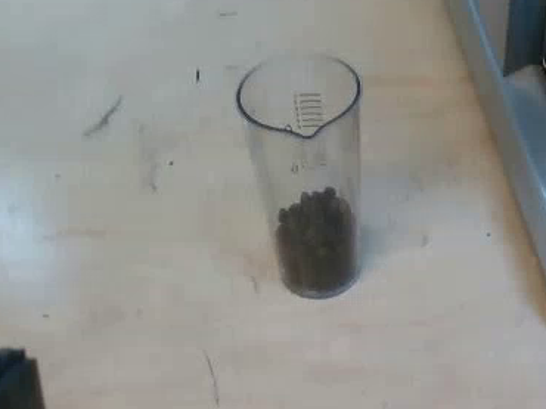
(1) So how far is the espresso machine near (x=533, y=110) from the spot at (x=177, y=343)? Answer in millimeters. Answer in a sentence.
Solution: Taking depth into account, the espresso machine near (x=533, y=110) and the spot at (x=177, y=343) are 203 mm apart.
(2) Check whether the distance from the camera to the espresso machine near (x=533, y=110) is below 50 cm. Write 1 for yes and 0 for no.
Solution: 1
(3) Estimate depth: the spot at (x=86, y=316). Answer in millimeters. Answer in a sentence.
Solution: From the lens, the spot at (x=86, y=316) is about 441 mm away.
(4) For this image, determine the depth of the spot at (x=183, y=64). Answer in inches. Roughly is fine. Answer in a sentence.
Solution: In this image, the depth of the spot at (x=183, y=64) is roughly 23 in.
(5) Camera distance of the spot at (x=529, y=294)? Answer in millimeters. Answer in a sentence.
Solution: From the lens, the spot at (x=529, y=294) is about 420 mm away.
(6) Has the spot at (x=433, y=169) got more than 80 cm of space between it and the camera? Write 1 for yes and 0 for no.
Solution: 0
